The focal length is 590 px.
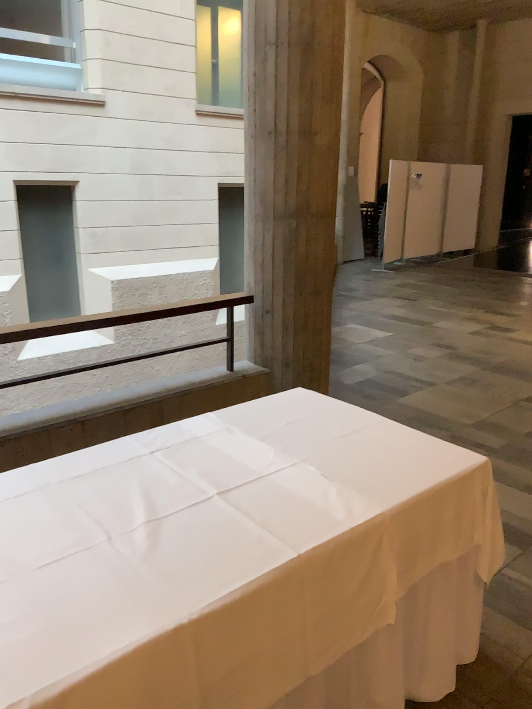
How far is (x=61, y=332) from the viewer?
2.73 m

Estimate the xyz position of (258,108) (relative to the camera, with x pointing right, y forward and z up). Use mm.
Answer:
(-38, 3090, 1250)

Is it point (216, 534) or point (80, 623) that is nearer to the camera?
point (80, 623)

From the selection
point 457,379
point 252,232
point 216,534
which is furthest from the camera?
point 457,379

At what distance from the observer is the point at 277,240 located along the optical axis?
3301 millimetres

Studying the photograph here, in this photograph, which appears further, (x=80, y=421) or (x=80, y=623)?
(x=80, y=421)

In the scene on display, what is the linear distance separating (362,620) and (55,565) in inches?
30.8

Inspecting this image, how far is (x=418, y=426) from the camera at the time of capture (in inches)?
153

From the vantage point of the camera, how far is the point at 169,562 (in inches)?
51.5

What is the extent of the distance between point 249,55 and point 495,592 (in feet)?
9.03

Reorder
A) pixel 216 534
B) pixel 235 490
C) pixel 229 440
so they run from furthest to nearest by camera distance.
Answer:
1. pixel 229 440
2. pixel 235 490
3. pixel 216 534

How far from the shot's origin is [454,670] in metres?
1.99

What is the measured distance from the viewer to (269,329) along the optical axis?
3443 mm

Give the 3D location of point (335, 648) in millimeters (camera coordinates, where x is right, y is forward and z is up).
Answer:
(173, 1453, -742)

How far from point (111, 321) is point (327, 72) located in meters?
1.74

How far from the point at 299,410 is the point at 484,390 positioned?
2.78m

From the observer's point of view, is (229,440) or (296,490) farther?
(229,440)

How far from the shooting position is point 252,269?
3371 mm

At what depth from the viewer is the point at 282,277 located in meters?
3.35

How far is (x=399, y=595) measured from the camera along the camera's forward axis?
1.65 metres

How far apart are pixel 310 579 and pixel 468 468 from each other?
0.72 metres

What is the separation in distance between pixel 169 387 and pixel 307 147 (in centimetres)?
149

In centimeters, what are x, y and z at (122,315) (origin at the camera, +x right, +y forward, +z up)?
(-69, 284, 15)
